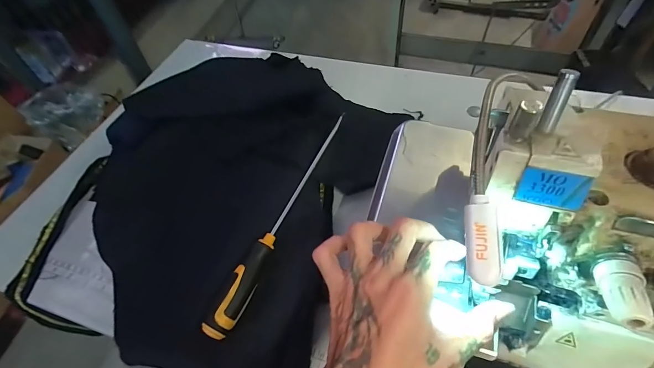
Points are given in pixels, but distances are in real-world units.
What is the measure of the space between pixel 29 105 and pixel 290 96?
1.674 meters

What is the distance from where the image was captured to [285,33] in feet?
6.906

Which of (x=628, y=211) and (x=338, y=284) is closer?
(x=628, y=211)

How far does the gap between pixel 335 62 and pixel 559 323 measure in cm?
52.2

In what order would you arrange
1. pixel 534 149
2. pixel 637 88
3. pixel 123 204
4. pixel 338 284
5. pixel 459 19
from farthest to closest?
pixel 459 19 > pixel 637 88 > pixel 123 204 > pixel 338 284 > pixel 534 149

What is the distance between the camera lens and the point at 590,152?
0.623 feet

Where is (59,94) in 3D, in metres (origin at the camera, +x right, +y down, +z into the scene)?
(-1.181, -0.395, 1.488)

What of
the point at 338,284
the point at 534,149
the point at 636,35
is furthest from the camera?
the point at 636,35

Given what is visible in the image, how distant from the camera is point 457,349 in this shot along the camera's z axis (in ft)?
0.713

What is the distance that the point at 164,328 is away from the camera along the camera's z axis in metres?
0.403

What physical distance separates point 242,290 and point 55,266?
27.2 centimetres

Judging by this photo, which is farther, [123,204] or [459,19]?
[459,19]

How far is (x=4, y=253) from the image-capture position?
49.5 centimetres

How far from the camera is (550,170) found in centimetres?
19.3

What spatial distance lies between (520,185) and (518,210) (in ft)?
0.060

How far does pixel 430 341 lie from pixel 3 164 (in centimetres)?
201.1

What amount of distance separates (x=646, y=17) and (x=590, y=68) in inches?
41.10

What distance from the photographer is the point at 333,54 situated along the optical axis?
1947mm

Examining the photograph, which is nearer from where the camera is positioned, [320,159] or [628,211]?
[628,211]

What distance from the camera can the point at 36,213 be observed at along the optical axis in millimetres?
532

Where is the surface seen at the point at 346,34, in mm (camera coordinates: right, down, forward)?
(118, -923, 2079)

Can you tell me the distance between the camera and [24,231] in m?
0.518

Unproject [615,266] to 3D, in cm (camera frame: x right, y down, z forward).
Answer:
(17.2, 4.9, 20.1)
